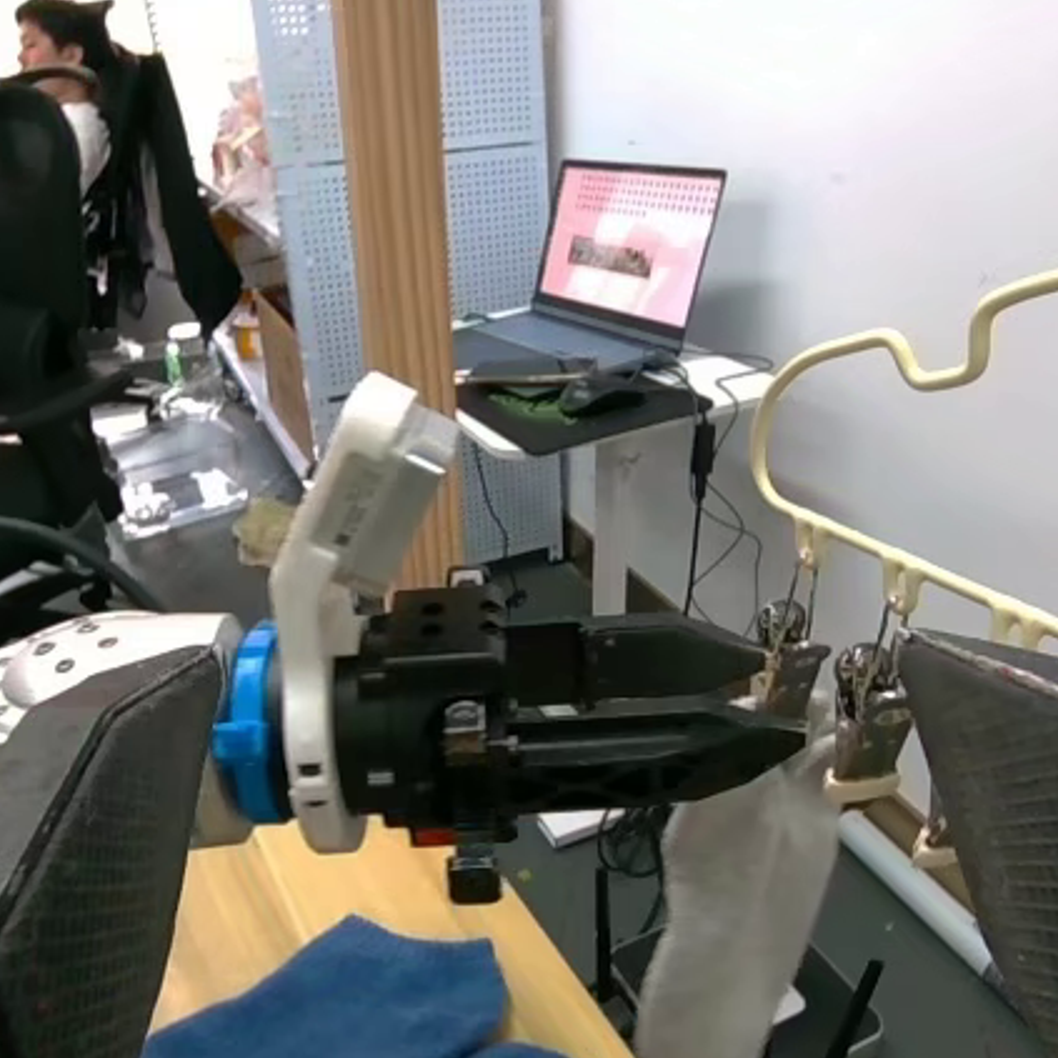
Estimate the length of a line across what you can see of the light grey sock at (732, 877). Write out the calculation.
Physical span ≈ 4.8 cm
Edges: (664, 856), (821, 905)
Span in pixels = √((821 − 664)² + (905 − 856)²) = 164 px
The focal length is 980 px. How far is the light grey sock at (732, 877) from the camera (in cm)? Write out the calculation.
Distance from the camera = focal length × physical span / span in pixels = 980 × 4.8 / 164 = 28.7 cm
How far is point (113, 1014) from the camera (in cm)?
7.6
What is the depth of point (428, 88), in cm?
46.5
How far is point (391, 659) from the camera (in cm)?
23.4
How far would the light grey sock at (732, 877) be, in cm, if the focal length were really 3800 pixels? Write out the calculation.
Distance from the camera = focal length × physical span / span in pixels = 3800 × 4.8 / 164 = 111.2 cm
